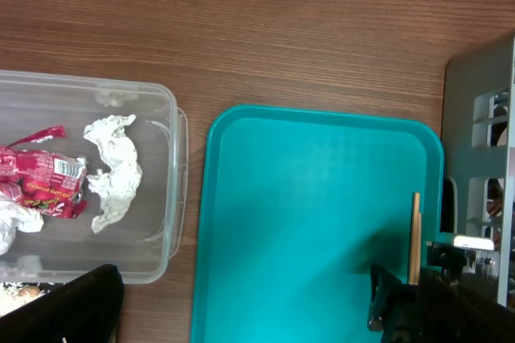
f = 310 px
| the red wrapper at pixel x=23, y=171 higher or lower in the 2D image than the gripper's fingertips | Higher. |
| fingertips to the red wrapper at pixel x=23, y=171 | 15 inches. |
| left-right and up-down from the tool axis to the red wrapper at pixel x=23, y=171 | 11 inches to the left and 3 inches down. |
